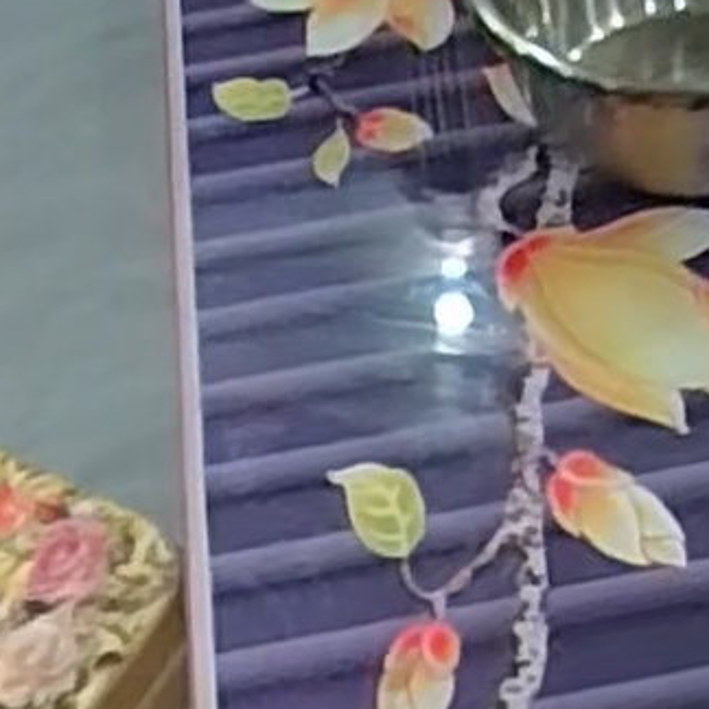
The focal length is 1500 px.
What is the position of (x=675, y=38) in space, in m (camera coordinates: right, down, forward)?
(0.198, -0.196, 0.921)

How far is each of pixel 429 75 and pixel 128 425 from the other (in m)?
0.873

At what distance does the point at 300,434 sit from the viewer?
76.6 centimetres

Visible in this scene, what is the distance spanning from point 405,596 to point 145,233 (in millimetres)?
1303

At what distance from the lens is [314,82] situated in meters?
0.945

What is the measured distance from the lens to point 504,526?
70.5cm

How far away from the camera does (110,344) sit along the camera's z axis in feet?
6.016

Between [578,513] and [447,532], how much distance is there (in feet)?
0.208

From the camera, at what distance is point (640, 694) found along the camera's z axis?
641 mm

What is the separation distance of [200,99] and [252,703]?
1.413 ft

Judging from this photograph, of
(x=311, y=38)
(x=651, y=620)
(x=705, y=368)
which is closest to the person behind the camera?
(x=651, y=620)

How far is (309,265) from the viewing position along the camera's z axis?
85.0 cm

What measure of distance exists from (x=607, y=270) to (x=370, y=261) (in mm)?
132

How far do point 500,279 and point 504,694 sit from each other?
10.13 inches

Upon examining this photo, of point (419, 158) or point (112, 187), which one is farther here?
point (112, 187)

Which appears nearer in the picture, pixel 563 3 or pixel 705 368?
pixel 705 368

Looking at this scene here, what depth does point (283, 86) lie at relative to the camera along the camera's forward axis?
94.5 cm

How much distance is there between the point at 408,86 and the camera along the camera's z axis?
36.60 inches

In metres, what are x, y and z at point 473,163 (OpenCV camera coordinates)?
(0.069, -0.111, 0.874)

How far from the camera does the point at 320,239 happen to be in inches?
33.84

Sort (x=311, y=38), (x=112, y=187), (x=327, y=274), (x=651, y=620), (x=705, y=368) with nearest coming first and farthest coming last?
1. (x=651, y=620)
2. (x=705, y=368)
3. (x=327, y=274)
4. (x=311, y=38)
5. (x=112, y=187)

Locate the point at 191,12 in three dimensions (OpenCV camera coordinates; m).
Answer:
(-0.105, -0.223, 1.002)

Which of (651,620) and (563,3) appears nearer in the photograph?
(651,620)
